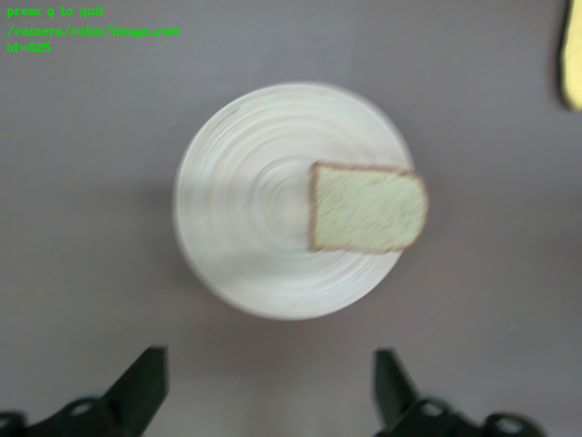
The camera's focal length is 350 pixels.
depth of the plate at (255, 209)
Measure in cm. 46.0 centimeters
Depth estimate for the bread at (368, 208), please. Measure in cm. 44.3 centimeters
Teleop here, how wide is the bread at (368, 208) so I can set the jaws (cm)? 14.3 centimeters
